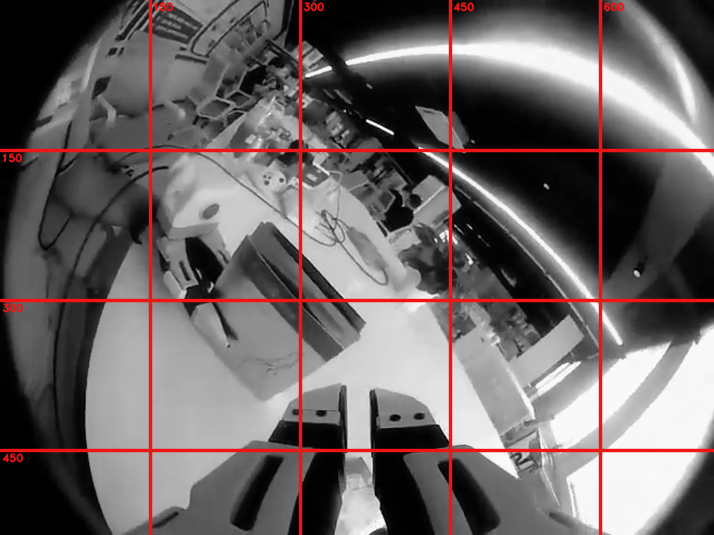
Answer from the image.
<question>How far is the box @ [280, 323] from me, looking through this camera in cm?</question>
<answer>18.9 cm.</answer>
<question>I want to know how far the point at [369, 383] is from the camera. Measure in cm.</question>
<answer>42.6 cm.</answer>
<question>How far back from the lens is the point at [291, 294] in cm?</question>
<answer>17.8 cm.</answer>
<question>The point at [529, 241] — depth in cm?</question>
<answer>412.1 cm.</answer>
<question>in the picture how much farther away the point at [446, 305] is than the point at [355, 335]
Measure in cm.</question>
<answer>64.4 cm.</answer>
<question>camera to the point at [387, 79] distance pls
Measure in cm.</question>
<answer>354.1 cm.</answer>
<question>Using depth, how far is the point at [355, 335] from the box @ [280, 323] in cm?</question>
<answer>6.5 cm.</answer>
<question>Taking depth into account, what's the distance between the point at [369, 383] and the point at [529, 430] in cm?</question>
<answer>247.3 cm.</answer>
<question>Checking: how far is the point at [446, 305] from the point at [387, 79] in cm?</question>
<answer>487.1 cm.</answer>
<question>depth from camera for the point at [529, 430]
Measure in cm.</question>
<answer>161.6 cm.</answer>
